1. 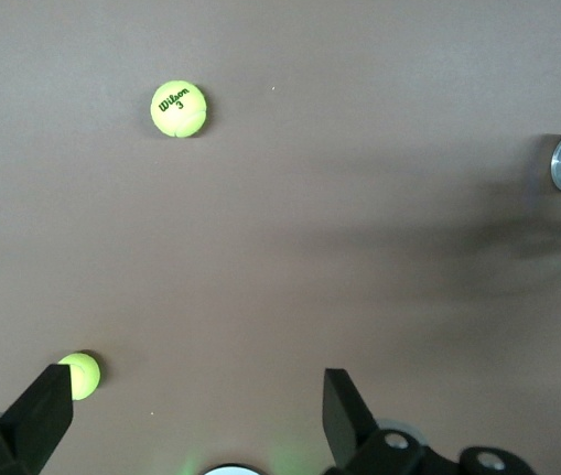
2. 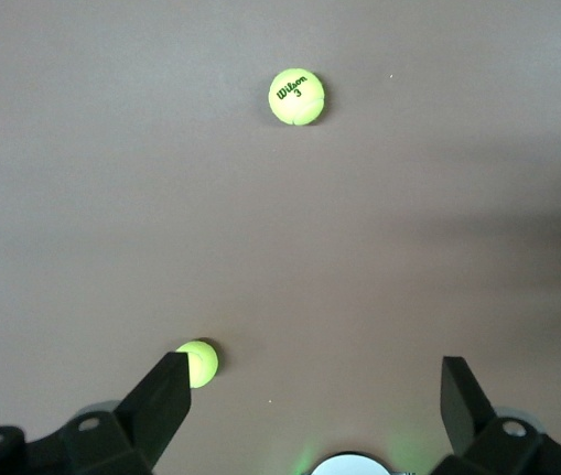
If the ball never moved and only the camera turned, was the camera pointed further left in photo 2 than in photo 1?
yes
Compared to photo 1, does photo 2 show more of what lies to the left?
yes
